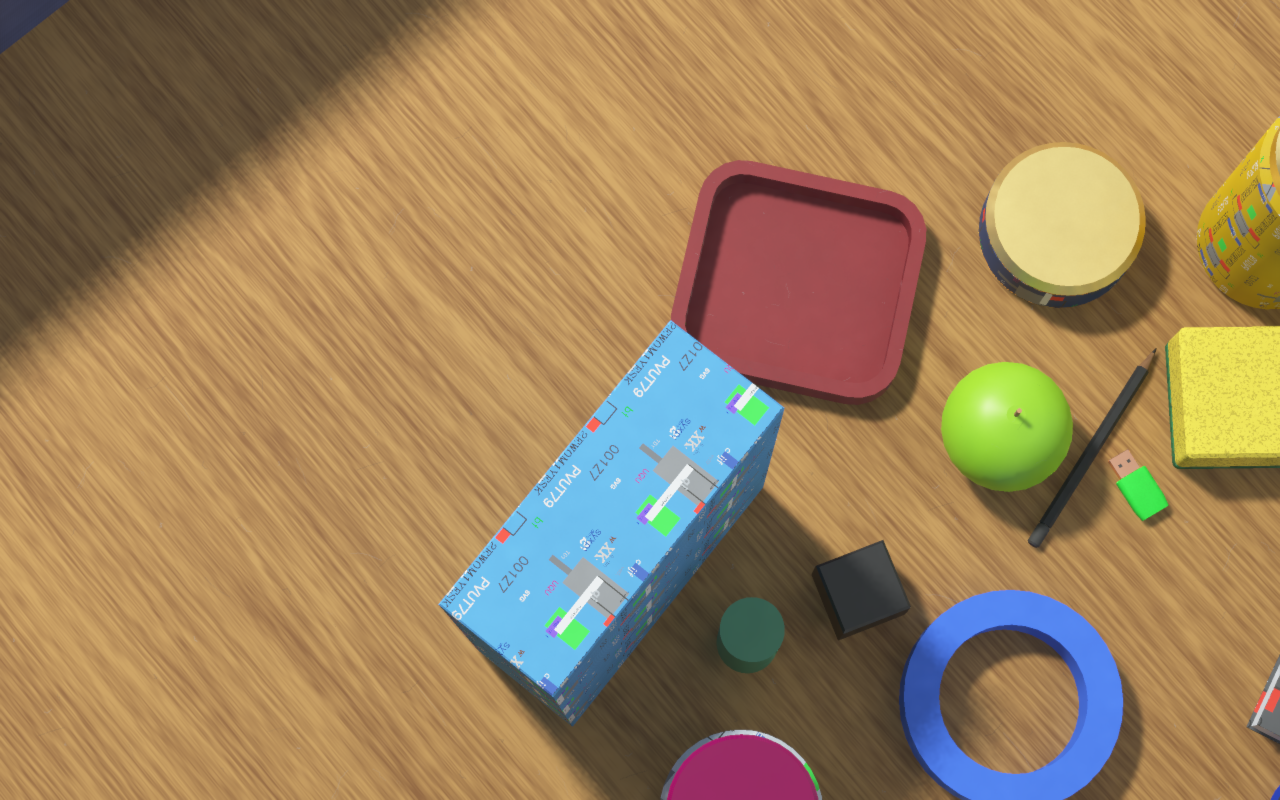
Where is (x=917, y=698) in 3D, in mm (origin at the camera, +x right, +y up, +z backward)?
(142, -153, -1122)

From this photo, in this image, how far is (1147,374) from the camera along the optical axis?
3.861 feet

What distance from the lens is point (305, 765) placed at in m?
1.142

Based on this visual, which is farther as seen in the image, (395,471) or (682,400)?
(395,471)

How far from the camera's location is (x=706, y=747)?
3.282 ft

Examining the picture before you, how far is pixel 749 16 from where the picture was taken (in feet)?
4.020

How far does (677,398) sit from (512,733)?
26.2cm

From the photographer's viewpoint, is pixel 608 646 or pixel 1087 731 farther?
pixel 1087 731

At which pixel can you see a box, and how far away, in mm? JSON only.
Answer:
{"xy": [618, 523], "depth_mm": 956}

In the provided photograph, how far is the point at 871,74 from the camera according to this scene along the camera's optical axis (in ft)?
3.995

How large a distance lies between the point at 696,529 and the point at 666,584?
68mm

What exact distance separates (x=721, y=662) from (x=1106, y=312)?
0.283 metres

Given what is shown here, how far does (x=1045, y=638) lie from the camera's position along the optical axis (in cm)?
114.2

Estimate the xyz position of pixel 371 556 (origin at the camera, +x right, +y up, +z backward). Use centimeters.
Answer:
(-14.3, -8.3, -116.4)

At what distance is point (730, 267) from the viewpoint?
119.2 centimetres

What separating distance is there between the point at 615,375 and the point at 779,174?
14.0cm

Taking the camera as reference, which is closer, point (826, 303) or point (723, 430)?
point (723, 430)

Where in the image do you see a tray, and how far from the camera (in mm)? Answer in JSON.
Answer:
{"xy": [801, 279], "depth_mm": 1190}

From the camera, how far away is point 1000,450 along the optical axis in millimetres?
1114
